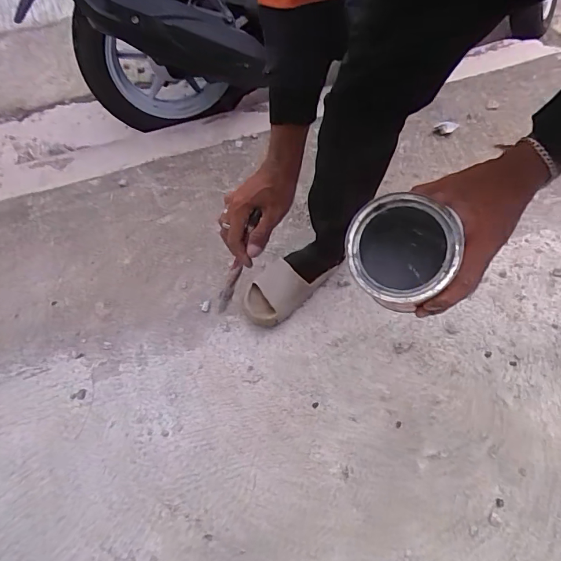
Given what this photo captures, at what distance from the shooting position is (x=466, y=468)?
0.810m

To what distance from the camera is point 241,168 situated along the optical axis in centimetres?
121.0

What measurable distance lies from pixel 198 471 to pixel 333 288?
503mm

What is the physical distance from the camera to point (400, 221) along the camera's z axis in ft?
1.675

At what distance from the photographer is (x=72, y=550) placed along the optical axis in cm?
75.8

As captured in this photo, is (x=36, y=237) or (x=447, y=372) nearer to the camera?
(x=447, y=372)

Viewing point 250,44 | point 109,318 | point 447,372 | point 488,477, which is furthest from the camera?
point 250,44

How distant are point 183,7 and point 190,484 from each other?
107.7 cm

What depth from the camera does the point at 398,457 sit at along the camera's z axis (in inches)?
32.53

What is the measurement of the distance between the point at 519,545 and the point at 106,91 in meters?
1.453

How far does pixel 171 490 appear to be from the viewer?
804 millimetres

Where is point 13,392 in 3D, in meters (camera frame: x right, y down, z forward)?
(-0.589, 0.247, 0.923)

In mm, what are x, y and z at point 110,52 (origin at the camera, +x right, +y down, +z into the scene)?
(-482, -645, 1200)

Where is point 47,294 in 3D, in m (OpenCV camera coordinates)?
(-0.563, 0.034, 1.012)

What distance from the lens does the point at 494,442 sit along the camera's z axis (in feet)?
2.725

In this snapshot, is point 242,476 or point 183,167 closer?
point 242,476

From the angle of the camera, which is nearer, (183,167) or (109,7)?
(109,7)

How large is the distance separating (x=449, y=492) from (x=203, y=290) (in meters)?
0.676

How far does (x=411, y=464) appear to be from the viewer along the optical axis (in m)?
0.816

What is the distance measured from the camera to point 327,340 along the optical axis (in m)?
0.953

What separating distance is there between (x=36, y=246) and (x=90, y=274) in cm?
17.0

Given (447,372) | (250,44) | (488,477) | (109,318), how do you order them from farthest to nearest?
(250,44) > (109,318) > (447,372) > (488,477)

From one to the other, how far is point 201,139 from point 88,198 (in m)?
0.362
